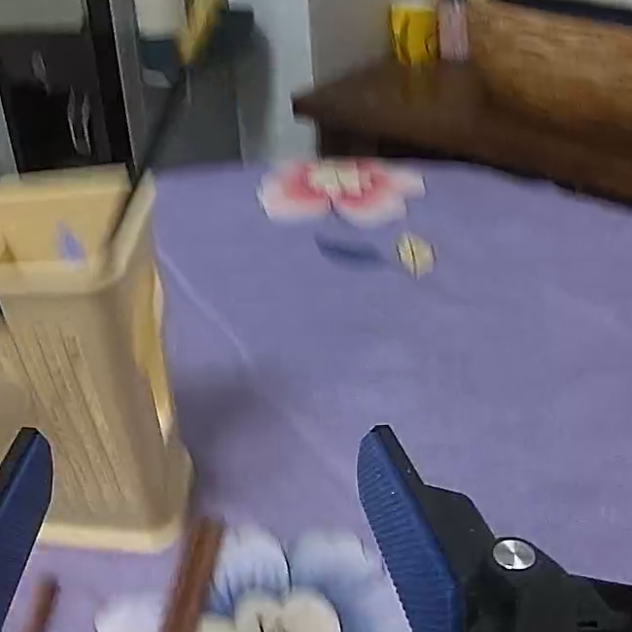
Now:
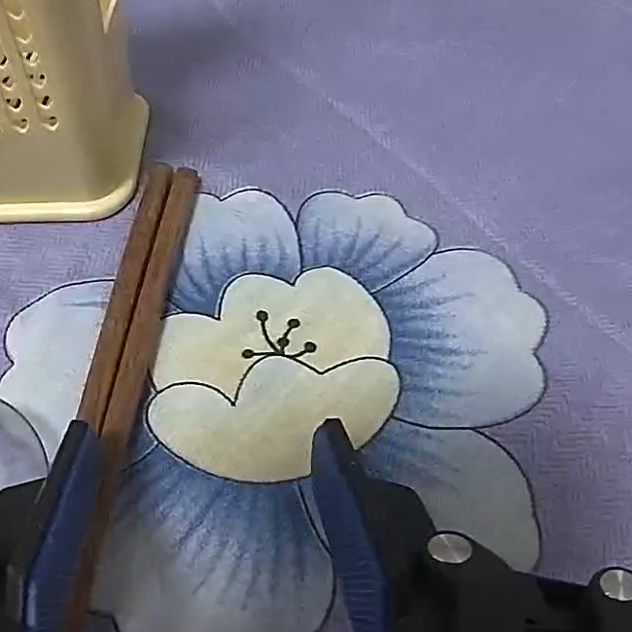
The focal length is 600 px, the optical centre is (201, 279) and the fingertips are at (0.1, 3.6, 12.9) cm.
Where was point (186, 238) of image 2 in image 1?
[214, 567]
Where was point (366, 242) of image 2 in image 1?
[334, 569]
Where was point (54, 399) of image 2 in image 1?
out of view
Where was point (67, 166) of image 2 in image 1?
[135, 513]
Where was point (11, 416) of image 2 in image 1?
out of view
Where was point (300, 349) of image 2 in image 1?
out of view
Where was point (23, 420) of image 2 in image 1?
out of view
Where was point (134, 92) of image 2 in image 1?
[181, 445]
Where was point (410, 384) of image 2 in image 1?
out of view
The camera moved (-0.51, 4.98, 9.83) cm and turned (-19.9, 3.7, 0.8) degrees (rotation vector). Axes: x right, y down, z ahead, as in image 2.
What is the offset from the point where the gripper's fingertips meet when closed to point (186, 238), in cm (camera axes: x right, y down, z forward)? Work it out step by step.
Same point in image 1: (214, 567)
Lens distortion: too large to triangulate
Estimated depth ~ 17.6 cm
Right of the camera = (x - centre x) * depth / focal length = (186 - 201) * 17.6 / 600 = -0.4 cm
Down from the camera = (y - centre y) * depth / focal length = (238 - 279) * 17.6 / 600 = -1.2 cm
Offset = (right, down, depth) - fingertips = (-0.4, -1.2, 17.6) - (0.1, 3.6, 12.9) = (-0.5, -4.8, 4.7) cm
Is that point where the fingertips would close? no
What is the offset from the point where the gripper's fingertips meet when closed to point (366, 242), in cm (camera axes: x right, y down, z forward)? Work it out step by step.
Same point in image 1: (334, 569)
Lens distortion: too large to triangulate
Estimated depth ~ 16.8 cm
Right of the camera = (x - centre x) * depth / focal length = (366 - 201) * 16.8 / 600 = 4.6 cm
Down from the camera = (y - centre y) * depth / focal length = (242 - 279) * 16.8 / 600 = -1.0 cm
Offset = (right, down, depth) - fingertips = (4.6, -1.0, 16.8) - (0.1, 3.6, 12.9) = (4.5, -4.6, 3.9) cm
Is that point where the fingertips would close? no
